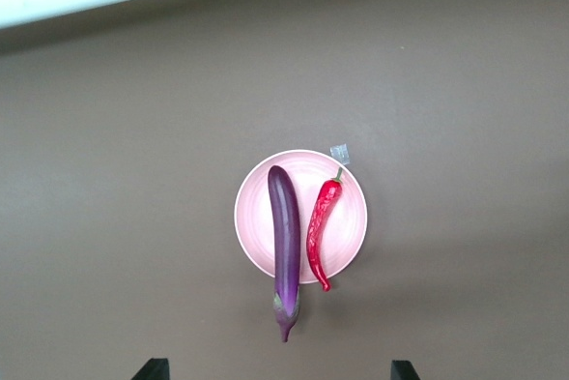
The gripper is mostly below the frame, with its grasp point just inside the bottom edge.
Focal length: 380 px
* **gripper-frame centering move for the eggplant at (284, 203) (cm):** left by 2.0 and up by 6.2
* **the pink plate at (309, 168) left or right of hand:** right
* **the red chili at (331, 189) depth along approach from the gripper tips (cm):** 37.6
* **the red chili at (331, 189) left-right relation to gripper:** right
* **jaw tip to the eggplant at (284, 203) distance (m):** 0.375
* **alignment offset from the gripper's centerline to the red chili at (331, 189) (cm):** right by 4.7 and up by 8.3
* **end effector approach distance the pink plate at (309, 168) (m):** 0.403
